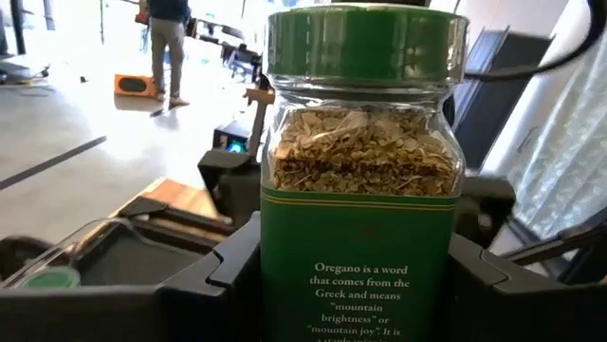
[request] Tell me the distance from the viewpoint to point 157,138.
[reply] 268.5 cm
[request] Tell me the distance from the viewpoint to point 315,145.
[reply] 6.5 cm
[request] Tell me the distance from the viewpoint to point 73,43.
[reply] 382.1 cm
